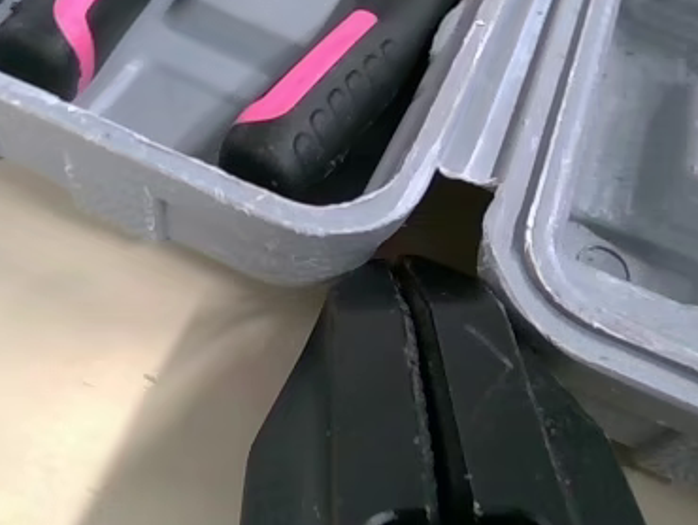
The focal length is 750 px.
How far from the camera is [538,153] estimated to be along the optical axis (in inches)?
3.65

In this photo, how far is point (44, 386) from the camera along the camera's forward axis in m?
0.087

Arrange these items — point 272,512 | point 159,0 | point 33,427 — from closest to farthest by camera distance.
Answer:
point 272,512, point 33,427, point 159,0

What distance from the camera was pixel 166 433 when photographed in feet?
0.284

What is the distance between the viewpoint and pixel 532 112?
96 millimetres

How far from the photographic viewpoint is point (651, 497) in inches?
3.61

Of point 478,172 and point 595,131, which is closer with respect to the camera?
point 478,172

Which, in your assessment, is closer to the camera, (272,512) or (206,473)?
(272,512)

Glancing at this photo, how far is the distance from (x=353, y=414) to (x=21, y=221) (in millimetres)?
56

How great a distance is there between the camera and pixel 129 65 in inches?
4.04

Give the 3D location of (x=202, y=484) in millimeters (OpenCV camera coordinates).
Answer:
(-16, 25, 85)

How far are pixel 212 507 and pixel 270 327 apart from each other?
2.2 cm

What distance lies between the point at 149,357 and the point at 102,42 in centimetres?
4.2

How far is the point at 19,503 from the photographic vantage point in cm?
8.0

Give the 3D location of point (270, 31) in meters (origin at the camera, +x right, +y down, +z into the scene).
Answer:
(-0.012, -0.034, 0.107)

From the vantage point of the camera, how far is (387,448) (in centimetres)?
6.2

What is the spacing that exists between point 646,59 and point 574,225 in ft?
0.141

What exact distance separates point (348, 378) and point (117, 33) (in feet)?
0.196

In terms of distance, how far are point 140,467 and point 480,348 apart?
0.040 metres

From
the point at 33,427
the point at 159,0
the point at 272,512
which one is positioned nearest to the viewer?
the point at 272,512

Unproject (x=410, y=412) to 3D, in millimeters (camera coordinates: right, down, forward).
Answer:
(5, 13, 66)

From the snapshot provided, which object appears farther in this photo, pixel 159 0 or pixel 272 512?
pixel 159 0

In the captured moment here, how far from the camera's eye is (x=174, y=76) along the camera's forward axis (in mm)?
103
